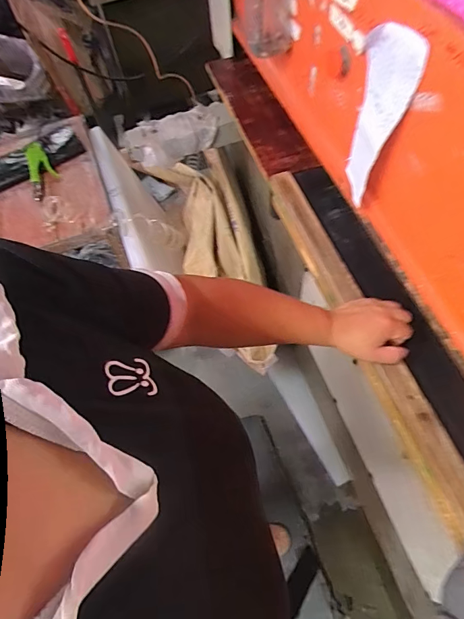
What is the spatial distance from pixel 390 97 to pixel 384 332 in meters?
0.281

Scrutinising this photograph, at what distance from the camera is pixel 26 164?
1.253m

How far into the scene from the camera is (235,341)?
0.474m

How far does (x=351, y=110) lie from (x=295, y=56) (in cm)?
19.3

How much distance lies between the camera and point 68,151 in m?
1.286

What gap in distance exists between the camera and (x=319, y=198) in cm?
69.5

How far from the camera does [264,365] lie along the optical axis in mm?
1226

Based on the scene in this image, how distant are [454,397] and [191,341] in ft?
1.196

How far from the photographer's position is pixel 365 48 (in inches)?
18.72

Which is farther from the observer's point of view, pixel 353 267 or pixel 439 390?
pixel 353 267

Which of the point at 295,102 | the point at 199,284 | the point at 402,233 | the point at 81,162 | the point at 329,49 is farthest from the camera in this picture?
the point at 81,162

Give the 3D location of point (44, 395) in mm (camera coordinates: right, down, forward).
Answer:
(-99, 46, 211)

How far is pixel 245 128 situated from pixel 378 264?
45.2 centimetres

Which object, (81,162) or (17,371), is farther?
(81,162)

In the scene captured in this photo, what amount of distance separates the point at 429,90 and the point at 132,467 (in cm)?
44.7

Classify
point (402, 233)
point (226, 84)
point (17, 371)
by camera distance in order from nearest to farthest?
1. point (17, 371)
2. point (402, 233)
3. point (226, 84)

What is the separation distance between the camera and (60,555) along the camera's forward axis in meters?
0.202

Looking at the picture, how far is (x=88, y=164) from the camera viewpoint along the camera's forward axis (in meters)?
1.278

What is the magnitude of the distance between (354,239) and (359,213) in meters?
0.055

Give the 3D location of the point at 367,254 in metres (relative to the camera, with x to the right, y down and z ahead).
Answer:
(0.220, -0.089, 0.646)

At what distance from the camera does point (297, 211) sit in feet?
2.238

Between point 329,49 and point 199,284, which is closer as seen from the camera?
point 199,284

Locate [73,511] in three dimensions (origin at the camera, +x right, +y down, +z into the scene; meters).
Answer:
(-0.086, 0.109, 0.215)
